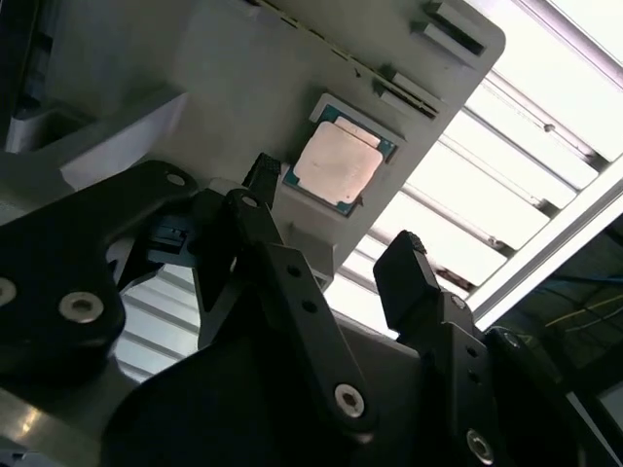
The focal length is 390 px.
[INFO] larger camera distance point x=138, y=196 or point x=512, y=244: point x=512, y=244
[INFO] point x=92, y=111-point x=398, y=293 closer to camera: point x=398, y=293
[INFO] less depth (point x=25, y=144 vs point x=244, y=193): point x=244, y=193
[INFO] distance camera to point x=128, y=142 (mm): 169
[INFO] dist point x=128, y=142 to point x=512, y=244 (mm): 255
